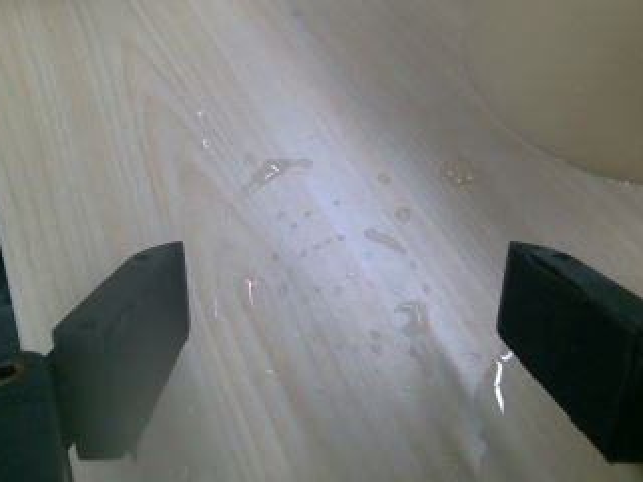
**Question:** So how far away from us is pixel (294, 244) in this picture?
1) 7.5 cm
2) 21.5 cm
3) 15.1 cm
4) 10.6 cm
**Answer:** 3)

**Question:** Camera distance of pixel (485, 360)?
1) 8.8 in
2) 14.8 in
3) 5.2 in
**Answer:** 3)

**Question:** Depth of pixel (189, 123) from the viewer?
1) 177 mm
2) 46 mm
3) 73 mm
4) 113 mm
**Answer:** 1)

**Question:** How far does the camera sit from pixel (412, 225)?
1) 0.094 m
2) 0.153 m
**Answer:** 2)

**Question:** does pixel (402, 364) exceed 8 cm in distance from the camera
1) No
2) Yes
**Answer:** 2)

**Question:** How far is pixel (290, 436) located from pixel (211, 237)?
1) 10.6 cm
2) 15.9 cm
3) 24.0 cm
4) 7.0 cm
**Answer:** 4)

